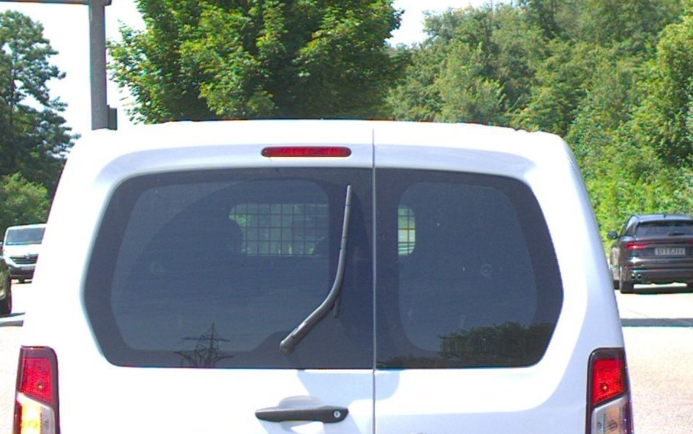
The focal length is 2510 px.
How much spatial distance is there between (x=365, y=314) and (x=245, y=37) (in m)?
42.6

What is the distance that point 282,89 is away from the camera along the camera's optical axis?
49013 mm

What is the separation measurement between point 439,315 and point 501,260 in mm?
307

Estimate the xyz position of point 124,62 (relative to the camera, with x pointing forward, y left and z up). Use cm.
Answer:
(4201, 371, 256)

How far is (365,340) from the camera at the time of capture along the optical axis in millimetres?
6607

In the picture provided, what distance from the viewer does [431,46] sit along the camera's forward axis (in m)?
49.9

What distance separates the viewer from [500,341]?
7.12 metres

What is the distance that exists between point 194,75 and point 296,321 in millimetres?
40881

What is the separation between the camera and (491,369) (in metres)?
6.66

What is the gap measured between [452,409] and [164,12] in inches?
1766

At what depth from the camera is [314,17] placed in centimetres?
4844

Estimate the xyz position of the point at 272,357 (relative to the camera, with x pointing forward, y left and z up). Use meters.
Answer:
(6.62, 0.20, -0.37)

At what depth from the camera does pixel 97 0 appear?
1662 inches

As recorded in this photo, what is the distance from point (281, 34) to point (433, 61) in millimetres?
3338

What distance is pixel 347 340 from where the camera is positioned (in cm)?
662

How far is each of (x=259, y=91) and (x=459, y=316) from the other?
4164 cm

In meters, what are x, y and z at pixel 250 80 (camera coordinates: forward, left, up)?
(47.88, 1.82, 2.58)

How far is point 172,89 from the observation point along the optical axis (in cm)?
5005
